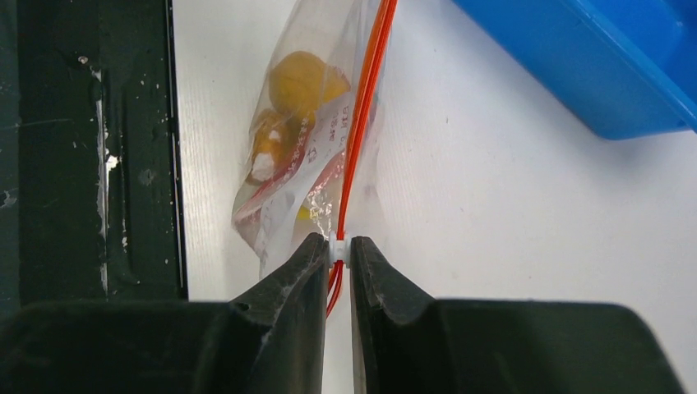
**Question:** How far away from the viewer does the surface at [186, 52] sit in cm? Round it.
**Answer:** 38 cm

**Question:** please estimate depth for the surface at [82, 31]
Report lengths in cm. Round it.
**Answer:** 36 cm

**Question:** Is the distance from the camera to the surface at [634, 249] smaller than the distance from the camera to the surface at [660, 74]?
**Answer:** no

